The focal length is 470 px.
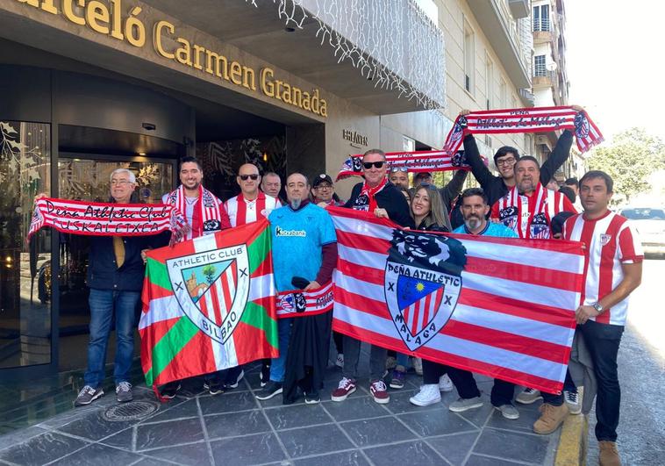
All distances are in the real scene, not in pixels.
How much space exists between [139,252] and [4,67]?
2599 millimetres

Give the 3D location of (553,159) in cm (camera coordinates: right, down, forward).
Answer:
(222, -74, 473)

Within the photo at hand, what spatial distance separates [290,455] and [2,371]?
139 inches

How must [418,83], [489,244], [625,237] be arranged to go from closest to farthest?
[625,237] < [489,244] < [418,83]

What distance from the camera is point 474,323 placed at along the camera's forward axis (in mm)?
3770

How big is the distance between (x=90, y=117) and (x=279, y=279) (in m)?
3.26

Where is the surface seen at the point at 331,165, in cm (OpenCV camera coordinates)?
(-2, -125, 870)

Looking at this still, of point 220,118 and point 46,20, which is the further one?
point 220,118

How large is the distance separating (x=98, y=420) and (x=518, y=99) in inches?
1146

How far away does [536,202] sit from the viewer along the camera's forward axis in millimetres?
4211

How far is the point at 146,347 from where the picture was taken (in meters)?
4.12

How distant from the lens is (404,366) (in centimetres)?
471

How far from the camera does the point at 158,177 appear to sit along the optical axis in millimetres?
7266

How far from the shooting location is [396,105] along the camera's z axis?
32.2 ft

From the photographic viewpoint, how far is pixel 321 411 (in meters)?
3.93

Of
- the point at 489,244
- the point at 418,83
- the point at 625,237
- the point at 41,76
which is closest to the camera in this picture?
the point at 625,237

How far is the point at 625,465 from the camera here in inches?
131

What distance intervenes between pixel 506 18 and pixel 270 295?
19.4 m

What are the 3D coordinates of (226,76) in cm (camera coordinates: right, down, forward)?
(-137, -203, 612)

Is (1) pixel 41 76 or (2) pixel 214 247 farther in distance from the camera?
(1) pixel 41 76

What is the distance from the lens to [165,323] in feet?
13.5

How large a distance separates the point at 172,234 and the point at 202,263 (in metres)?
0.37

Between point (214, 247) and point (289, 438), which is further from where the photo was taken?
point (214, 247)
